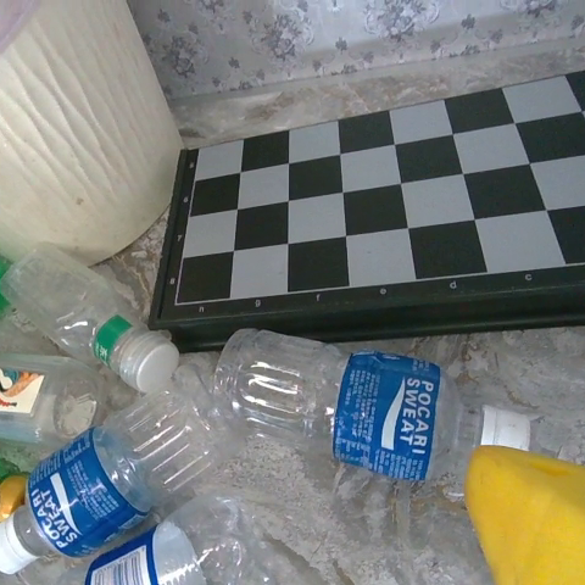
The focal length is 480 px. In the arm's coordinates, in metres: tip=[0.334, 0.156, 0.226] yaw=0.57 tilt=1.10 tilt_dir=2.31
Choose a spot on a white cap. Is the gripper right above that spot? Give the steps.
White cap: pixel (156, 363)
Where the gripper would land: (355, 574)
Offset right in the image ~ -0.105 m
Offset up in the image ~ 0.123 m
Image right, in the arm's axes = (cos(yaw), sin(yaw)) = (cos(0.57), sin(0.57)) = (0.842, 0.540)
Image up, in the arm's axes = (-sin(yaw), cos(yaw)) = (-0.540, 0.842)
Move = offset right * image right + offset up * image up = -0.105 * (0.842, 0.540) + 0.123 * (-0.540, 0.842) = (-0.155, 0.047) m
Goal = tip + move = (0.334, 0.156) + (-0.155, 0.047) = (0.179, 0.203) m
Distance to move = sqrt((-0.155)**2 + 0.047**2) = 0.162 m
Lined up (within 0.02 m)? 0.162 >= 0.02, so no
